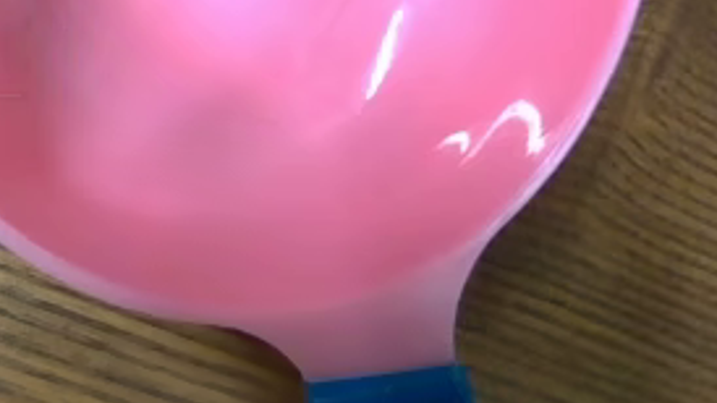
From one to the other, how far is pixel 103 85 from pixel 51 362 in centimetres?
3.7

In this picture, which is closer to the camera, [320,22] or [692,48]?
[320,22]

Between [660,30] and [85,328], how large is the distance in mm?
90

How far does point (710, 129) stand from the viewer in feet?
0.43

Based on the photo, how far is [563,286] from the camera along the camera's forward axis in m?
0.12

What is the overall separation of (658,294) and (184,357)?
0.07 metres

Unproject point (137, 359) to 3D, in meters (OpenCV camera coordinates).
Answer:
(-0.029, 0.021, 0.109)

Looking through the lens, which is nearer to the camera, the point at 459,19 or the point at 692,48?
the point at 459,19

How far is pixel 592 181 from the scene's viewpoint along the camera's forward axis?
12.6 centimetres

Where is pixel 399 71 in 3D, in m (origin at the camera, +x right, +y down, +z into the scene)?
(0.005, -0.015, 0.105)

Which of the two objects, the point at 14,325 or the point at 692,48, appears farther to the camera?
the point at 692,48

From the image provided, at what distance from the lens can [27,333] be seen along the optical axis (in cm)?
10.5

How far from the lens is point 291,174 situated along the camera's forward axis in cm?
10.2

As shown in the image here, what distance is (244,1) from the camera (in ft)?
0.34

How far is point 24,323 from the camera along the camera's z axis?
0.343ft

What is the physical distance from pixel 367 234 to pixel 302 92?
0.067 ft

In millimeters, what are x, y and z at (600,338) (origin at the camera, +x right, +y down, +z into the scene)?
(35, 20, 128)

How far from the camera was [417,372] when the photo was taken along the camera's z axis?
0.314 ft

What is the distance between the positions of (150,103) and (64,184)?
15mm

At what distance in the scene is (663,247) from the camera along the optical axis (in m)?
0.13
